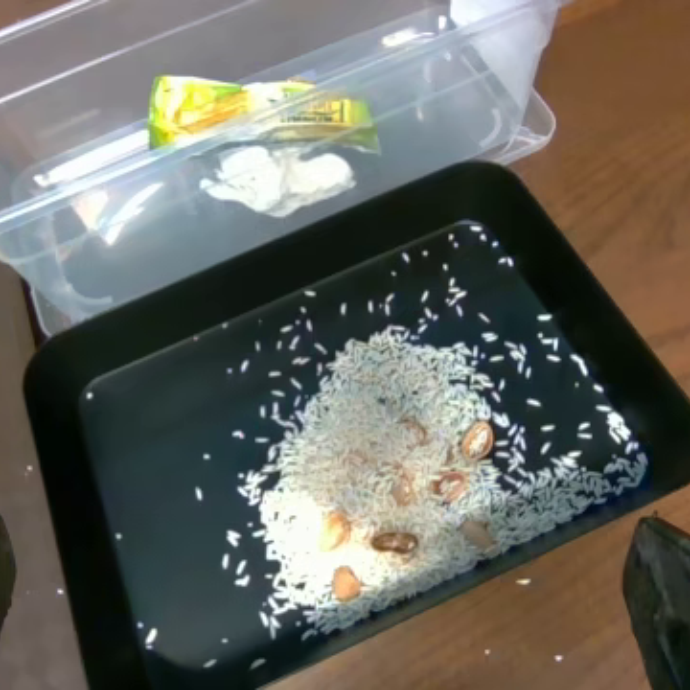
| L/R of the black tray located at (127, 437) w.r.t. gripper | left |
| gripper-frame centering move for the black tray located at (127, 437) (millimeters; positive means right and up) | -95, -106 |
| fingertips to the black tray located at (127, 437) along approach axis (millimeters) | 198 |
